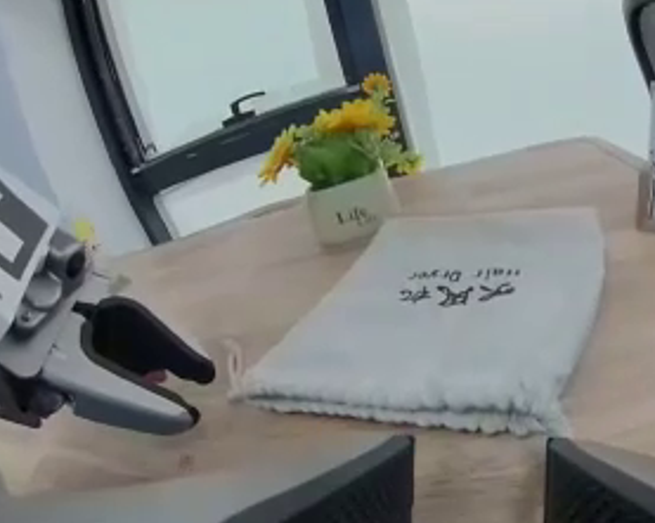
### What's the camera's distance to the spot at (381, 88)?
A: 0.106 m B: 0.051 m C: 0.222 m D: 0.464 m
D: 0.464 m

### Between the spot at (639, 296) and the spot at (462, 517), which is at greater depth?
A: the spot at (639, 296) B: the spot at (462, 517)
A: the spot at (639, 296)

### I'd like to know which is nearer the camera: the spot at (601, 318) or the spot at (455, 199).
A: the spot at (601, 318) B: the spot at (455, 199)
A: the spot at (601, 318)

